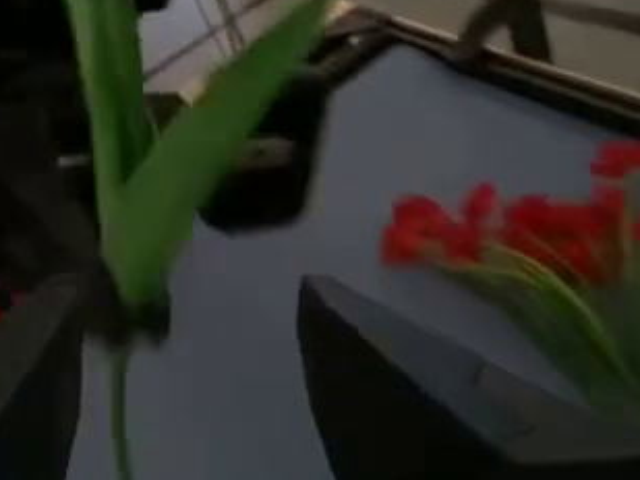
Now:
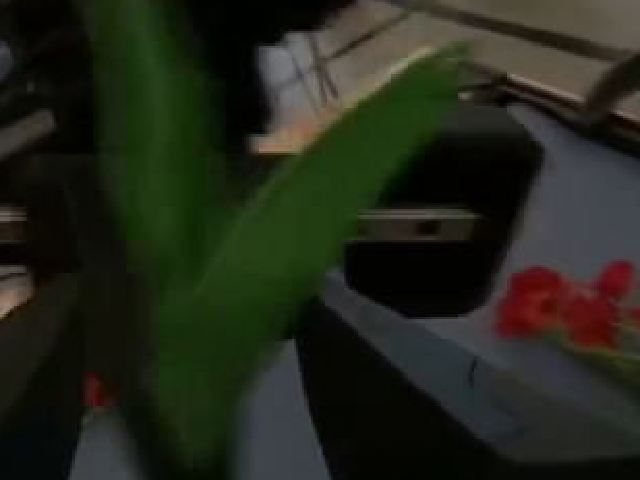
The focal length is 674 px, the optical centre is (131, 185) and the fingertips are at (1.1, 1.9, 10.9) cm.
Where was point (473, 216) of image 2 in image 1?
[289, 143]
